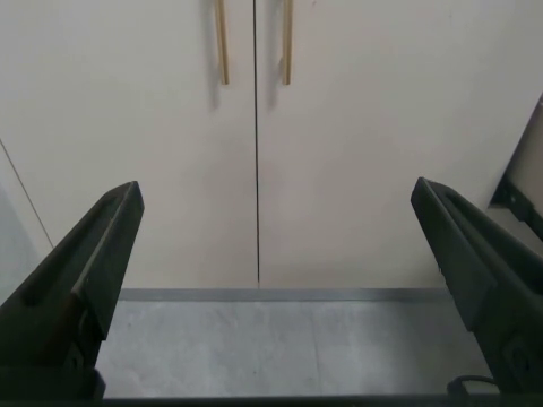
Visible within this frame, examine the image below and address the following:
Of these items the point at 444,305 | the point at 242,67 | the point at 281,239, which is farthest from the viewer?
the point at 444,305

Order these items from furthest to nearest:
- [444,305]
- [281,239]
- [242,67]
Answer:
[444,305], [281,239], [242,67]

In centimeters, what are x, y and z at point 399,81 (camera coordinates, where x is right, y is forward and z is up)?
(17.0, 49.7, 16.2)

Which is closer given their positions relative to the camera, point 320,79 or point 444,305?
point 320,79

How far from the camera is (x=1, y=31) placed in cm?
43.5

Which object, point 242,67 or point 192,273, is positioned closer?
point 242,67

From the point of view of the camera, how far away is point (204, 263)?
693mm

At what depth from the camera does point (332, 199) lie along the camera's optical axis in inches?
24.11

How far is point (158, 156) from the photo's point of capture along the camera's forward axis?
549 millimetres

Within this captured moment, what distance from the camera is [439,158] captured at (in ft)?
1.873

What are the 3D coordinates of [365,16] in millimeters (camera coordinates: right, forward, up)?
(113, 447, 226)

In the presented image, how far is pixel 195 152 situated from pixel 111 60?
0.166 metres

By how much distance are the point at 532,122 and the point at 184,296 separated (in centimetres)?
72.3

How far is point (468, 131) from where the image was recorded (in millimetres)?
544

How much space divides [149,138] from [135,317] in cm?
45.7

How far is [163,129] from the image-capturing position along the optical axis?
524 mm

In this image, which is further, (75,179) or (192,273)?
(192,273)

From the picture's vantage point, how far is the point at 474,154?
1.860 ft

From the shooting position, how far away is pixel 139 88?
48.7 centimetres

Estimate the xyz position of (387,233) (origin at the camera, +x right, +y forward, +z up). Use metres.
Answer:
(0.205, 0.661, -0.055)

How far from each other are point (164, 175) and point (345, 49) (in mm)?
320

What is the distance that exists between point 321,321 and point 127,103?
59.0 centimetres

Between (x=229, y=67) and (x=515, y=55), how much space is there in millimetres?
369
